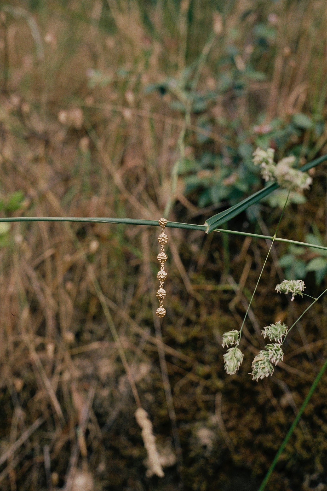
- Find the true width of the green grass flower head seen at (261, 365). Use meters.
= 0.011
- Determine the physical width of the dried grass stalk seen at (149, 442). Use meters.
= 0.008
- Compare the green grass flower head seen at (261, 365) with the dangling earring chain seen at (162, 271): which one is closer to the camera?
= green grass flower head
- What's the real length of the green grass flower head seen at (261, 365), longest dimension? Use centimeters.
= 1.6
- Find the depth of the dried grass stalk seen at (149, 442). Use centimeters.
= 28.6
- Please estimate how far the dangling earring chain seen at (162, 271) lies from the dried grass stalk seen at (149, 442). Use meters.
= 0.126
